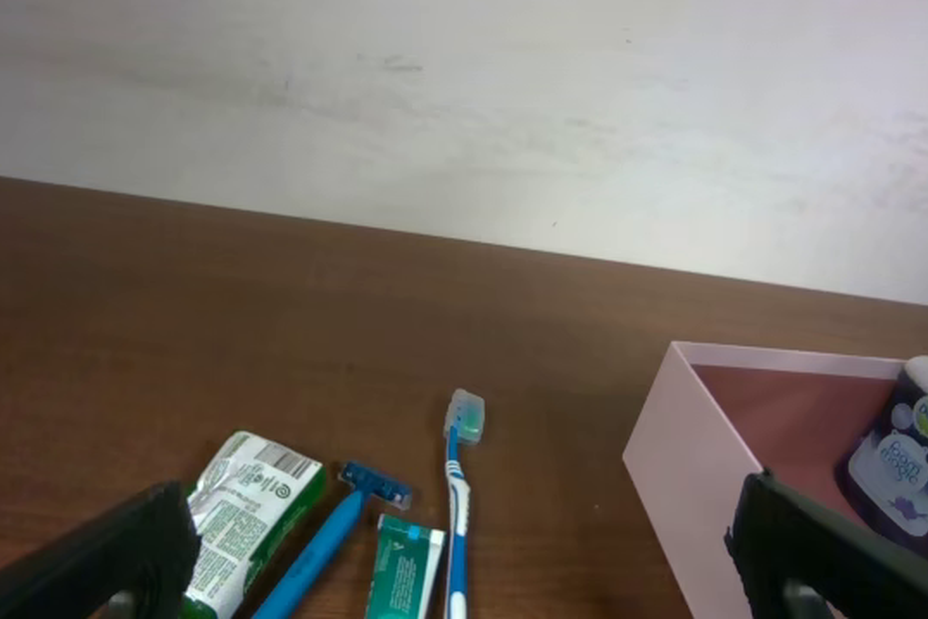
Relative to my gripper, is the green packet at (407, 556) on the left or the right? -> Left
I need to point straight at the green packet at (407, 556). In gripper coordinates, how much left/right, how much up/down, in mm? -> 29 mm to the left, 149 mm down
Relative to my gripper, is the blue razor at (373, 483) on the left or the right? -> Left
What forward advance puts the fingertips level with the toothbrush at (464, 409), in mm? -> 224 mm
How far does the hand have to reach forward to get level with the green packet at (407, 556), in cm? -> 11.5 cm
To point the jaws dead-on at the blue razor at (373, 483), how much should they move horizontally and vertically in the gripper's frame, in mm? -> 51 mm to the left, 143 mm down
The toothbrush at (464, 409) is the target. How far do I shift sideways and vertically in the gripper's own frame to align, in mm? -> 3 mm to the left, 144 mm down
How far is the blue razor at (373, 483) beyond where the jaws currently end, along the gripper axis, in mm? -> 157 mm
